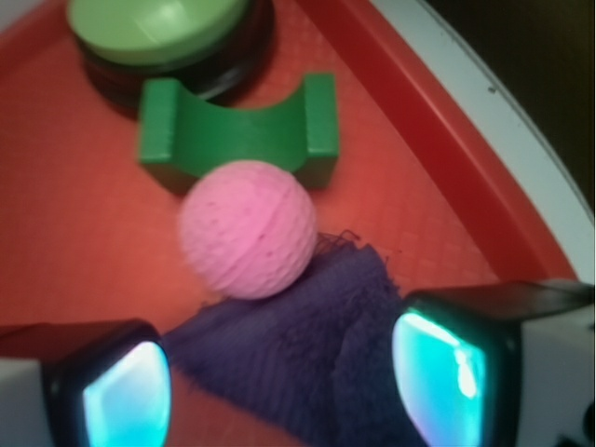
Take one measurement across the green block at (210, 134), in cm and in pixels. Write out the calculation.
Actual span ≈ 6.4 cm
Edges: (139, 137), (339, 130)
Apparent span = sqrt((339 - 139)^2 + (137 - 130)^2) = 200 px
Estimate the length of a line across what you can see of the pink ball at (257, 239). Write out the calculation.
Actual span ≈ 4.1 cm
Edges: (204, 176), (293, 282)
Apparent span = sqrt((293 - 204)^2 + (282 - 176)^2) = 138 px
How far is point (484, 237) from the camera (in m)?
0.110
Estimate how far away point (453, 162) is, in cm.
11.0
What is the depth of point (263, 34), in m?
0.121
